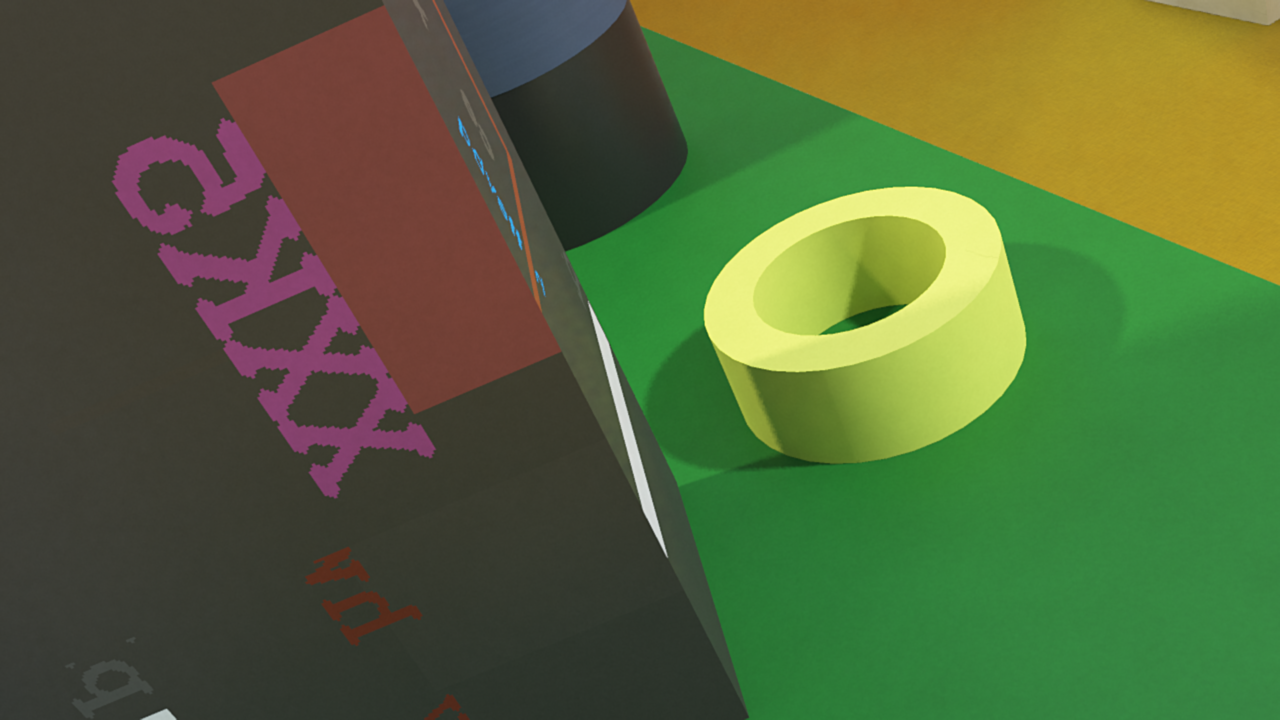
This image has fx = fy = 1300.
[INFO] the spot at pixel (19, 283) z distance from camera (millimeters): 124
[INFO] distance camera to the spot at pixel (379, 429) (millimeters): 138
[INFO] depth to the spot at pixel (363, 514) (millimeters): 144
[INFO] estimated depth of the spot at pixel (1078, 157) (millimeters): 1607
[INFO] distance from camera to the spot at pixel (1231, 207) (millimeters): 1418
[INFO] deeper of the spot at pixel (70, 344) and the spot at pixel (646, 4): spot at pixel (646, 4)
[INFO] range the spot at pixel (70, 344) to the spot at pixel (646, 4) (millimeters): 2598
